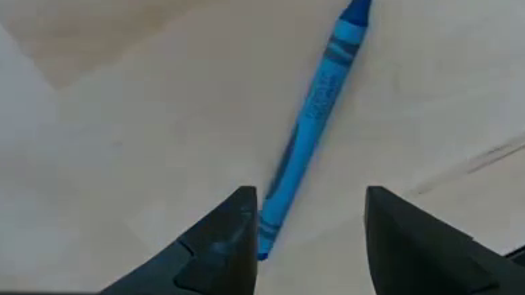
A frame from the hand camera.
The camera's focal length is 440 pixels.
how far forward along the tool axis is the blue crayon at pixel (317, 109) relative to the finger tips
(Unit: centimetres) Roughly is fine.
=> 3 cm
